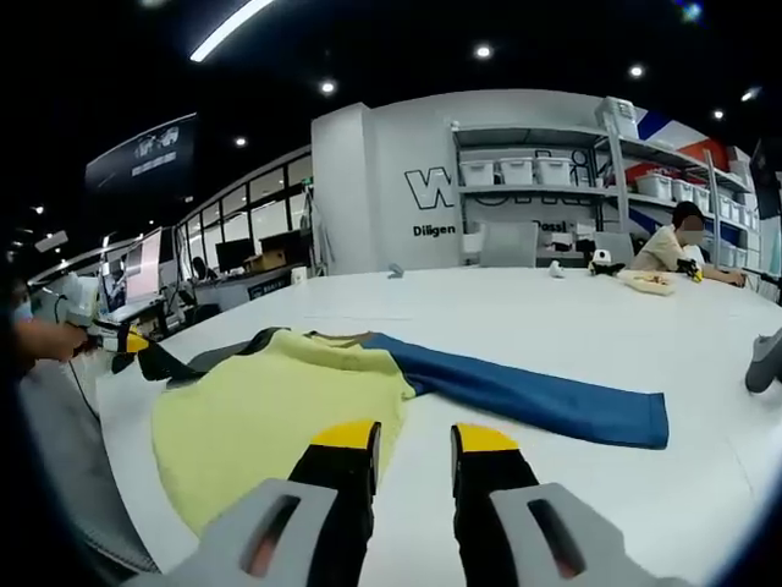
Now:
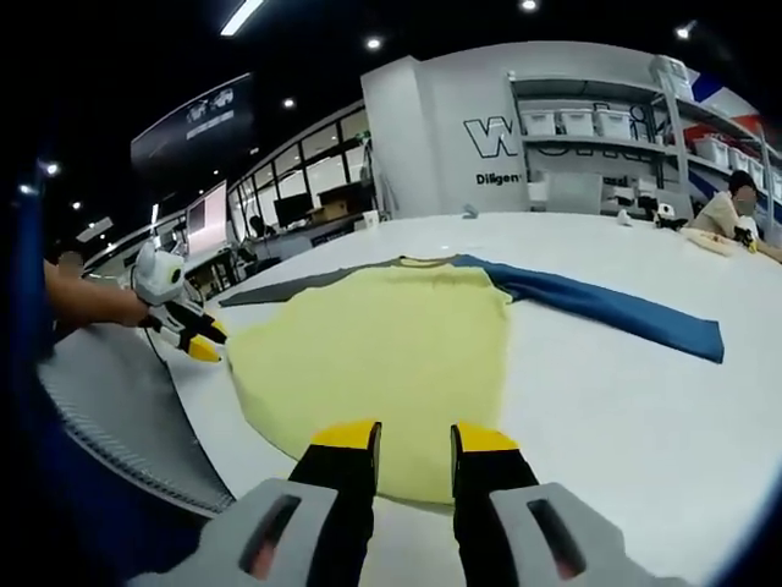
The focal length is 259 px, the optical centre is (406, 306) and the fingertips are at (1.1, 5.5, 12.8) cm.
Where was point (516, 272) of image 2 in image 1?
[426, 356]
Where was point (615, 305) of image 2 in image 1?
[534, 398]
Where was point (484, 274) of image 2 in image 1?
[390, 360]
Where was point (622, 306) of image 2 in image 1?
[543, 398]
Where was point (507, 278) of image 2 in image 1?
[413, 367]
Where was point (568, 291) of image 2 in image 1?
[480, 384]
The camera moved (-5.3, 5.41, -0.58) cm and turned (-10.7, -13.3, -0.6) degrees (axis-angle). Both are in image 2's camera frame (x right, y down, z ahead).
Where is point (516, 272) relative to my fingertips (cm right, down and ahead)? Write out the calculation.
In image 1: (426, 356)
Lens distortion: too large to triangulate
Depth: about 33.2 cm
Right of the camera: about 15.1 cm
Down from the camera: about -4.8 cm
Offset = (right, down, depth) - fingertips = (15.1, -4.8, 33.2) - (1.1, 5.5, 12.8) = (14.0, -10.3, 20.4) cm
Would closing now pinch that exact spot? no
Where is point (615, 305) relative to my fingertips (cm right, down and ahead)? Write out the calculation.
In image 1: (534, 398)
Lens distortion: too large to triangulate
Depth: about 22.6 cm
Right of the camera: about 24.0 cm
Down from the camera: about -0.2 cm
Offset = (right, down, depth) - fingertips = (24.0, -0.2, 22.6) - (1.1, 5.5, 12.8) = (22.9, -5.7, 9.8) cm
Would closing now pinch that exact spot? no
